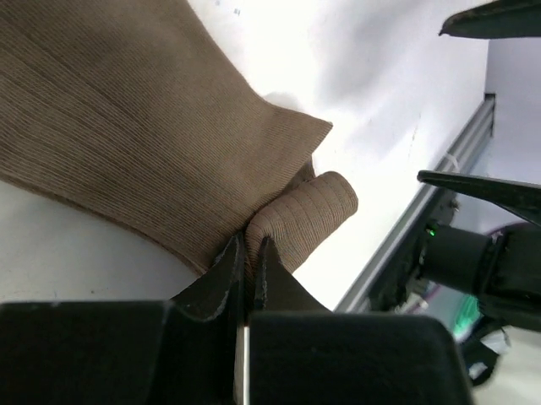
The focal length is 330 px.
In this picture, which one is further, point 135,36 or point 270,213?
point 270,213

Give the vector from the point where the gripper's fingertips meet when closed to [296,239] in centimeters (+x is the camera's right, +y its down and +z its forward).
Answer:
(1.8, -0.2, 0.0)

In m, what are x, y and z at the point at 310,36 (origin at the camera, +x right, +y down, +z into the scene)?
(0.022, -0.089, 0.173)

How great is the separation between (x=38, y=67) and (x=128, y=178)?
0.040 metres

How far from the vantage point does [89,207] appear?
0.107 m

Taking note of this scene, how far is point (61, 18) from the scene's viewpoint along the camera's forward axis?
9.1cm

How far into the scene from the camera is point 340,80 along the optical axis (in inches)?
7.90

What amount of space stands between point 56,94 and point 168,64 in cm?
3.7

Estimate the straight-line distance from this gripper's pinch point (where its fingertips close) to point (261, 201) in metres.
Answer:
0.020

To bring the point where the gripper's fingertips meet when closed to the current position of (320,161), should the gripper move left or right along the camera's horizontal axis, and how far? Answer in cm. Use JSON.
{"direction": "right", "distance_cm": 3.8}

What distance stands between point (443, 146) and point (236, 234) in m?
0.322

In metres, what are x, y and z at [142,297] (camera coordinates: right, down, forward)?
(-0.052, 0.038, 0.135)

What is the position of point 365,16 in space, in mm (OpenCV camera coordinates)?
(60, -118, 205)

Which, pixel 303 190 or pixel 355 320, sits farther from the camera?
pixel 303 190

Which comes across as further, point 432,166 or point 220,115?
point 432,166

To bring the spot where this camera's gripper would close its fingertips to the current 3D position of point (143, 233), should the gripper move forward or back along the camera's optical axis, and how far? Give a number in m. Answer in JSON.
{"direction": "back", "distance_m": 0.026}

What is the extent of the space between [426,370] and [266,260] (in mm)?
83

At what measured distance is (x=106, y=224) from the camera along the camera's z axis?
0.387 feet

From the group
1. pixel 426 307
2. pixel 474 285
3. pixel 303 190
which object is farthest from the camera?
pixel 426 307

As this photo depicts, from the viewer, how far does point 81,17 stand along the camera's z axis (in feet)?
0.306

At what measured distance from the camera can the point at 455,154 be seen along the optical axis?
40.9 centimetres

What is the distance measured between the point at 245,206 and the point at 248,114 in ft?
0.132

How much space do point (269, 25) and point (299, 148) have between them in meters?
0.058

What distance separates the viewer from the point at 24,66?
0.291 feet

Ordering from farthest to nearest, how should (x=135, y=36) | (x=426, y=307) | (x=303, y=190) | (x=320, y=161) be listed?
(x=426, y=307) > (x=320, y=161) > (x=303, y=190) > (x=135, y=36)

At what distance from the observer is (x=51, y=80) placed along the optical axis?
0.306 ft

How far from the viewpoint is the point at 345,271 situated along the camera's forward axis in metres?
0.263
